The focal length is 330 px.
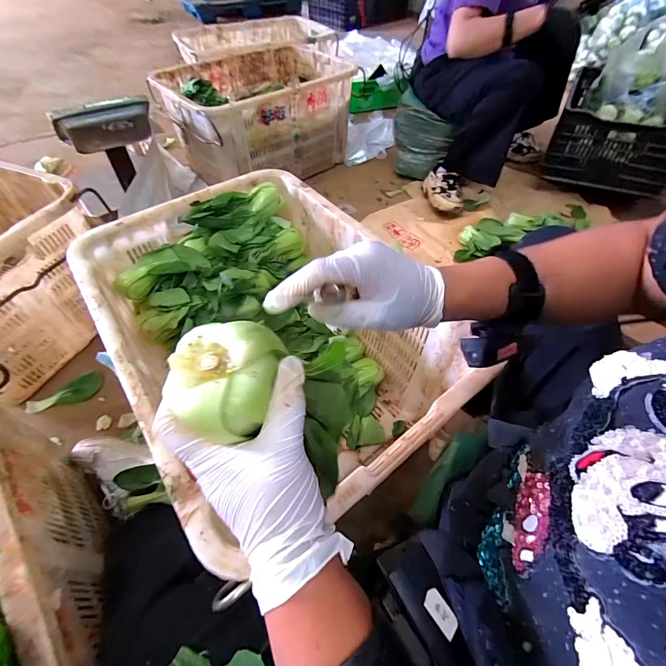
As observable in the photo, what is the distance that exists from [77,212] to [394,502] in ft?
3.066

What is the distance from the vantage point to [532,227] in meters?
1.104

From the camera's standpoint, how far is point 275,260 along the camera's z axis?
0.760m

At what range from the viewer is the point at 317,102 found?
1.204 metres

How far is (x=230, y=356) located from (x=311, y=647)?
14.9 centimetres

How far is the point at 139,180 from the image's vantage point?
3.744 feet

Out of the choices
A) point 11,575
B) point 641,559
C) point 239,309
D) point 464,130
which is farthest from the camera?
point 464,130

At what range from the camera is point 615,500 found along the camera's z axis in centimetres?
14.4

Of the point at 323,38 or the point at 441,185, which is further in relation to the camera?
the point at 323,38

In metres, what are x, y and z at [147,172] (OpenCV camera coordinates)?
(-0.654, -0.564, 1.166)

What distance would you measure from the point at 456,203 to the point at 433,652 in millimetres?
1246

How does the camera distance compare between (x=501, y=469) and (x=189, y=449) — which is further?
(x=501, y=469)

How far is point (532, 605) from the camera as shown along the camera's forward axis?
0.172 m

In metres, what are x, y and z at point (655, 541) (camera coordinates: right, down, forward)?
(0.122, 0.079, 0.125)

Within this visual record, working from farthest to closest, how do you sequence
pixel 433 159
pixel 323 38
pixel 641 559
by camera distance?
pixel 323 38
pixel 433 159
pixel 641 559

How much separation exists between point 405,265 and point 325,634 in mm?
233

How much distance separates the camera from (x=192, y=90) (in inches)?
41.78

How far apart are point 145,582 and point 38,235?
71.4cm

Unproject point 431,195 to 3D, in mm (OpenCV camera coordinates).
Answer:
(362, -502, 1213)

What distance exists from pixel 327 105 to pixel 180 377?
4.452 ft

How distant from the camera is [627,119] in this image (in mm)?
1086

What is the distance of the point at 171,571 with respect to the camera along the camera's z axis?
382mm
